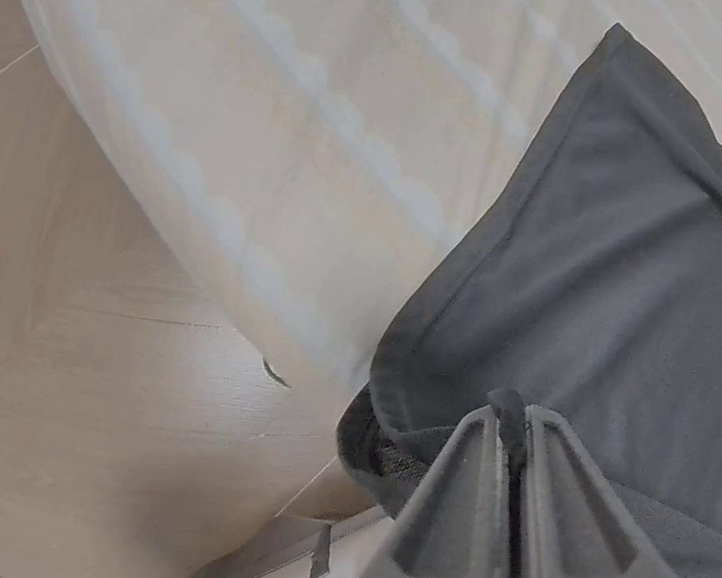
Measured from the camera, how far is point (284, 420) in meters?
0.59

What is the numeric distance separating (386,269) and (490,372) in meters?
0.07

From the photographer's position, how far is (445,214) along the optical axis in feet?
0.66

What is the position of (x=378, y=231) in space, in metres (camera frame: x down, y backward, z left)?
(-0.026, -0.196, -0.008)

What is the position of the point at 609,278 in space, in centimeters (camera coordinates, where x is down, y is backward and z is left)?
(-0.2, -20.4, -13.6)

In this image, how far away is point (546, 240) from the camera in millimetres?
201

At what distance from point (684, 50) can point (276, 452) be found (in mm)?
669

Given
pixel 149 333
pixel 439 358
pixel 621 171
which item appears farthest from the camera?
pixel 149 333

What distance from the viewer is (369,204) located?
0.643ft

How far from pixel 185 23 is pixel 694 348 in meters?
0.35

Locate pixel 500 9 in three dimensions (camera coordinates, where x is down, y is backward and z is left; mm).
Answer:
(-178, -217, -78)

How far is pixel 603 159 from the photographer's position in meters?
0.21

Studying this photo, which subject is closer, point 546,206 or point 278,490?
point 546,206

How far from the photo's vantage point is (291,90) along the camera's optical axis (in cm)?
19.5

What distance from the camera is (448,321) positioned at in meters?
0.19

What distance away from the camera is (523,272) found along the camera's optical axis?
198mm

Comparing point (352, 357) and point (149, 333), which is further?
point (149, 333)

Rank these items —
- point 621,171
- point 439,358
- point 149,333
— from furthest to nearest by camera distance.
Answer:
1. point 149,333
2. point 621,171
3. point 439,358

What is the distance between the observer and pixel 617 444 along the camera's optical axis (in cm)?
19.2

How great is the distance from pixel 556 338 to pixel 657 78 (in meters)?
0.20

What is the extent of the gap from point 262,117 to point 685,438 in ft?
0.97

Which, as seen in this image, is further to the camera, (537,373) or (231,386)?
(231,386)

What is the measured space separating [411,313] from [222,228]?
0.09 meters
